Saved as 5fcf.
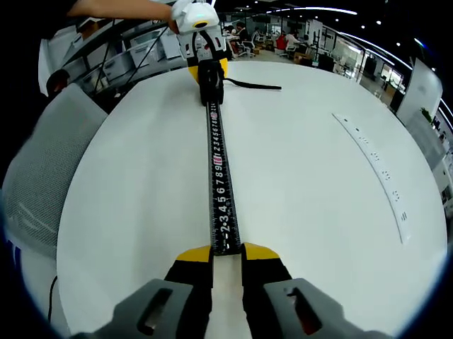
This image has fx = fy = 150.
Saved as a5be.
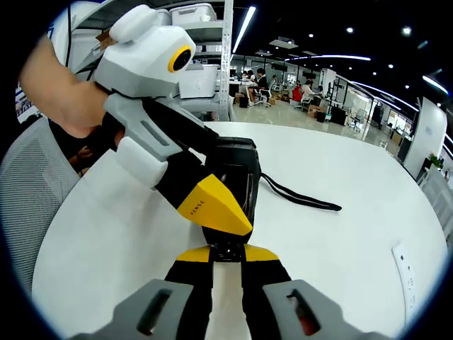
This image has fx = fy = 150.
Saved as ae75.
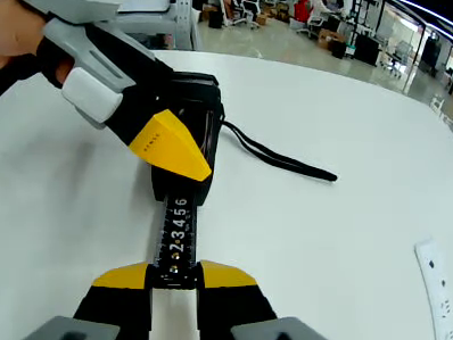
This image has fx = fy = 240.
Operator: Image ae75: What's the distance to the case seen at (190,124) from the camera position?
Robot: 17 cm
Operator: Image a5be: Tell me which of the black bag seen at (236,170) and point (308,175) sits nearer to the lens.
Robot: The black bag seen at (236,170)
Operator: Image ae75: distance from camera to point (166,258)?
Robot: 12 cm
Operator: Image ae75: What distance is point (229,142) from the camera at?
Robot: 25 cm
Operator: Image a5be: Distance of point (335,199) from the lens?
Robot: 19 cm
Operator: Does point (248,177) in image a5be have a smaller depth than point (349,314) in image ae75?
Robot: Yes
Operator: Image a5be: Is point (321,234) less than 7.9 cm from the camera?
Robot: No
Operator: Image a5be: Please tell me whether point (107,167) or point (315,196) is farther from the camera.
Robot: Point (107,167)
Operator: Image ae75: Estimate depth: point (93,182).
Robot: 18 cm
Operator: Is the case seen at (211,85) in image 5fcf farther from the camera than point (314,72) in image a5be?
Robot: No
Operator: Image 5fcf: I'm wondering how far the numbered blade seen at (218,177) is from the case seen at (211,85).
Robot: 19 cm
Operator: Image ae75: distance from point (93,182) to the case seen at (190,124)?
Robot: 10 cm
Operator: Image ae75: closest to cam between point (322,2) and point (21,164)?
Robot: Point (21,164)
